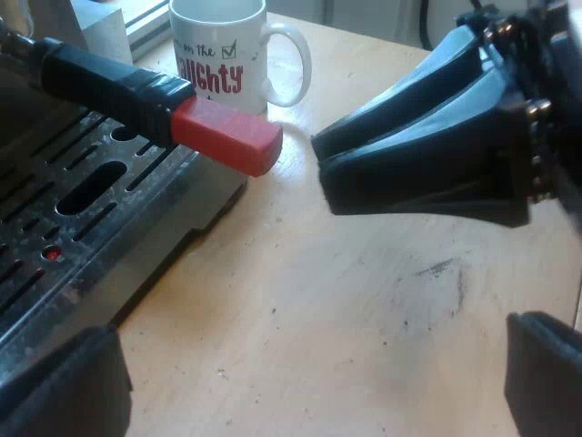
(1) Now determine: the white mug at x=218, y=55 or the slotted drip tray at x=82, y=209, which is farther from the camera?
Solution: the white mug
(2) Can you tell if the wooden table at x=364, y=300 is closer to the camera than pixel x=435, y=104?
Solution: no
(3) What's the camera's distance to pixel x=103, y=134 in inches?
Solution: about 15.3 in
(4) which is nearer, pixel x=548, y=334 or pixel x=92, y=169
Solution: pixel x=548, y=334
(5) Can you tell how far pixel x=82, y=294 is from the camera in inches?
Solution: about 11.7 in
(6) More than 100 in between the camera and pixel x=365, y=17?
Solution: no
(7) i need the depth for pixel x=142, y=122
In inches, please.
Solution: about 10.1 in
